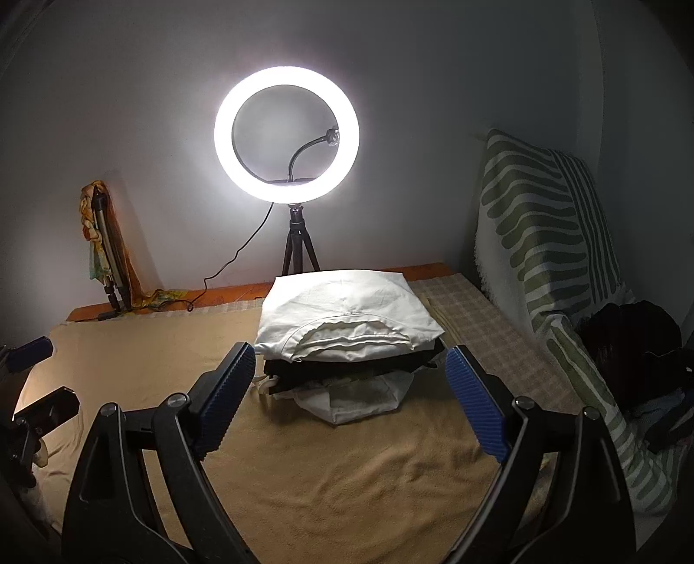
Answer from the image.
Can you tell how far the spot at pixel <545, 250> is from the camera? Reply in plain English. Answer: Maybe 20.1 inches.
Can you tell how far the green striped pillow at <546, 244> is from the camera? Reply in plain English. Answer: Maybe 20.3 inches.
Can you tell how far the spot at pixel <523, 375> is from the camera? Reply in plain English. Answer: Maybe 15.4 inches.
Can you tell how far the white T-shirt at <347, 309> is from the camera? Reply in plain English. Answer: Maybe 15.9 inches.
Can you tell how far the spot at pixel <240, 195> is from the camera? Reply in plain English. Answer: Maybe 20.1 inches.
